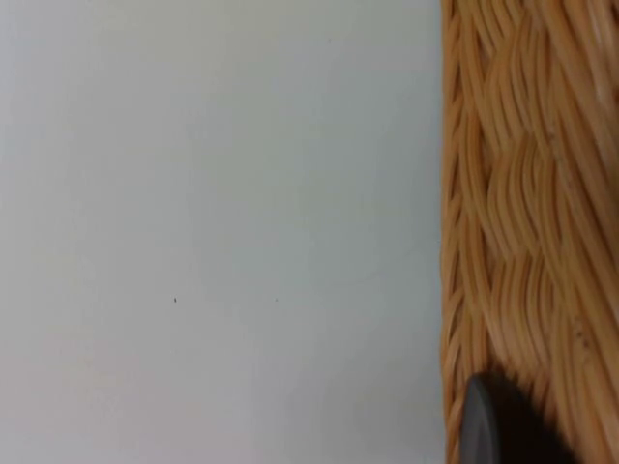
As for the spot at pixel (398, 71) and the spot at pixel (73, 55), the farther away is the spot at pixel (398, 71).
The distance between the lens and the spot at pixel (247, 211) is 207 millimetres.
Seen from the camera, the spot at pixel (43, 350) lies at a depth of 179 millimetres.
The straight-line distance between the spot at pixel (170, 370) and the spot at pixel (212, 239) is 45 millimetres.
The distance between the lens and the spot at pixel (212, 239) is 202 millimetres.
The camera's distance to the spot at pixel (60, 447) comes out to 180 millimetres.
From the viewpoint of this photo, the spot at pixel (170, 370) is 195 millimetres away.
